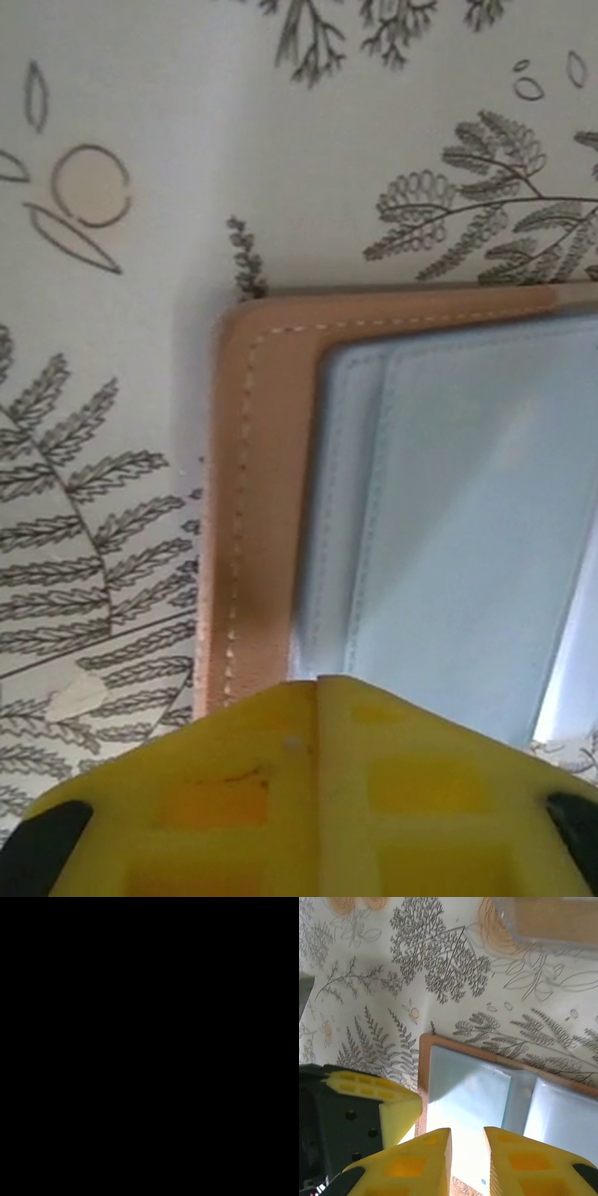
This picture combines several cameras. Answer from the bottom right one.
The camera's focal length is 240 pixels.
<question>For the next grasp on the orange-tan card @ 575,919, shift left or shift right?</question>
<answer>right</answer>
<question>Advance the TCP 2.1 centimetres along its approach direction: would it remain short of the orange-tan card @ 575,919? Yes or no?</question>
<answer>yes</answer>
